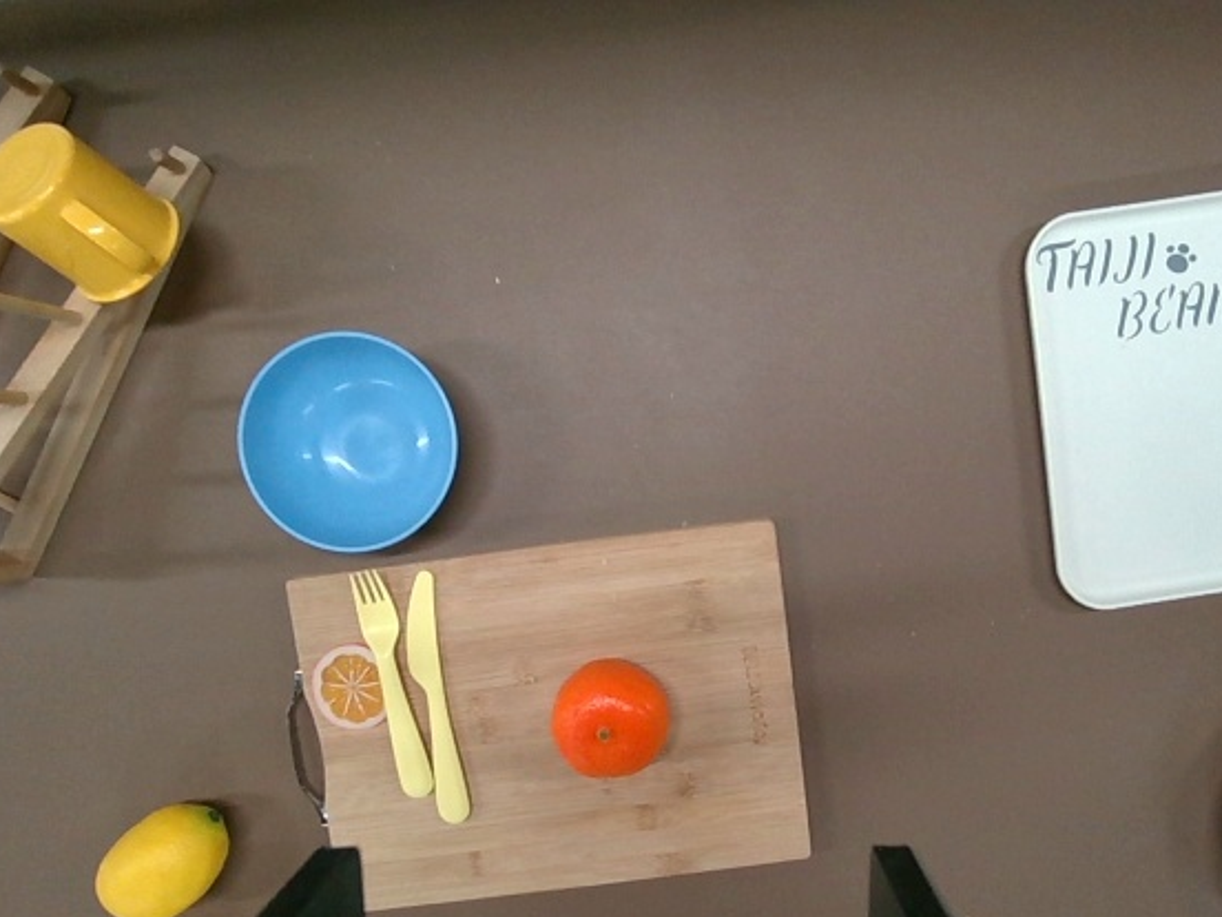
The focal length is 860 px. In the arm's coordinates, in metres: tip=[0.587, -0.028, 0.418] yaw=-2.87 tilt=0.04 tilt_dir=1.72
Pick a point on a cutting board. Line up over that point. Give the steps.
Cutting board: pixel (682, 603)
Where the gripper would land: (661, 556)
Error right in the picture ≈ 0.014 m
Error up in the picture ≈ -0.032 m
Picture right, in the arm's axes = (cos(yaw), sin(yaw)) = (cos(-2.87), sin(-2.87)) = (-0.963, -0.268)
Picture up, in the arm's axes = (-sin(yaw), cos(yaw)) = (0.268, -0.963)
Move = error right * picture right + error up * picture up = 0.014 * (-0.963, -0.268) + (-0.032) * (0.268, -0.963) = (-0.022, 0.027) m
New position = tip + move = (0.587, -0.028) + (-0.022, 0.027) = (0.565, -0.001) m
Distance to move = sqrt((-0.022)^2 + 0.027^2) = 0.035 m
Already lined up (within 0.02 m)? 0.035 >= 0.02, so no
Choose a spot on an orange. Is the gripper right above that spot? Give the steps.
Orange: pixel (609, 707)
Where the gripper would land: (661, 556)
Error right in the picture ≈ -0.032 m
Error up in the picture ≈ -0.085 m
Picture right, in the arm's axes = (cos(yaw), sin(yaw)) = (cos(-2.87), sin(-2.87)) = (-0.963, -0.268)
Picture up, in the arm's axes = (-sin(yaw), cos(yaw)) = (0.268, -0.963)
Move = error right * picture right + error up * picture up = -0.032 * (-0.963, -0.268) + (-0.085) * (0.268, -0.963) = (0.008, 0.090) m
New position = tip + move = (0.587, -0.028) + (0.008, 0.090) = (0.595, 0.062) m
Distance to move = sqrt(0.008^2 + 0.090^2) = 0.090 m
Lined up (within 0.02 m)? 0.090 >= 0.02, so no
